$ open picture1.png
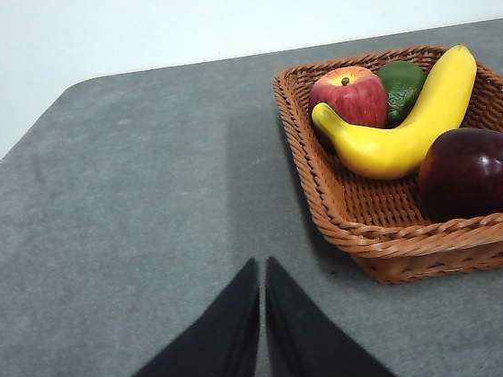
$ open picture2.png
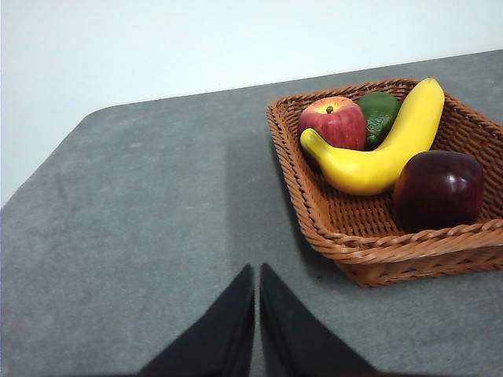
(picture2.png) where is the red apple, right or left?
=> Right
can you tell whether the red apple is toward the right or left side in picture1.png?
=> Right
